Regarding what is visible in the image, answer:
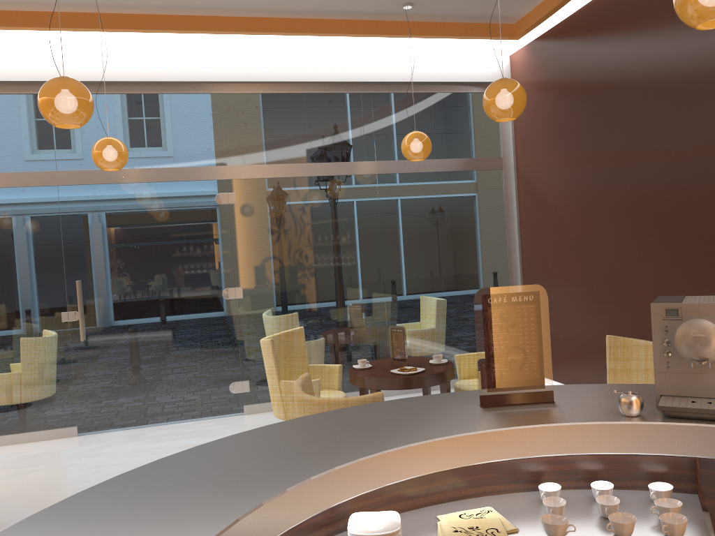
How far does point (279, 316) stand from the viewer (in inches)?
262

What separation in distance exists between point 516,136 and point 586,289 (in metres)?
2.10

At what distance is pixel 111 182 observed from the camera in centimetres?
621

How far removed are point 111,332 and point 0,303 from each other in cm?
105

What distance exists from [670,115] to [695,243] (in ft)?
3.28

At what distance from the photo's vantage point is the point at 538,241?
6862mm

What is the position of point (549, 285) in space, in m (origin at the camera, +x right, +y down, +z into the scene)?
(2.08, 0.19, 6.72)

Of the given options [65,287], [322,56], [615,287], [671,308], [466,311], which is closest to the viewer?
[671,308]

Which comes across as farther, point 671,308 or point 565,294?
point 565,294

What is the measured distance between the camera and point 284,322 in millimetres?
6671

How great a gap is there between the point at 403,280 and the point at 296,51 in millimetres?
2737

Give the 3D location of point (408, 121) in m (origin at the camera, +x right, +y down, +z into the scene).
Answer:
(0.57, -1.65, 6.98)

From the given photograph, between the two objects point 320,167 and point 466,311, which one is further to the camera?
point 466,311

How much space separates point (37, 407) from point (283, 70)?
4.21m

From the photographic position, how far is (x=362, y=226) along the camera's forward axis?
22.5ft

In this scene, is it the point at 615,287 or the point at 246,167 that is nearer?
the point at 615,287

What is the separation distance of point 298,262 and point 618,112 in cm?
344

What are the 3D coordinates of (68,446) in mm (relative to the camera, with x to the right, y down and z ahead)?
(-2737, 1687, 5855)

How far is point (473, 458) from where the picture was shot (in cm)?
187

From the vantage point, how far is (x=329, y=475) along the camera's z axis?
1.63 m

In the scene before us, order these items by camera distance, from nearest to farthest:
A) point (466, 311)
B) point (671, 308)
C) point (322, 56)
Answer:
point (671, 308)
point (322, 56)
point (466, 311)

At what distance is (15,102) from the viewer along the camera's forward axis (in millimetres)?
6001

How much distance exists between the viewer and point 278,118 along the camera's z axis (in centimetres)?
663
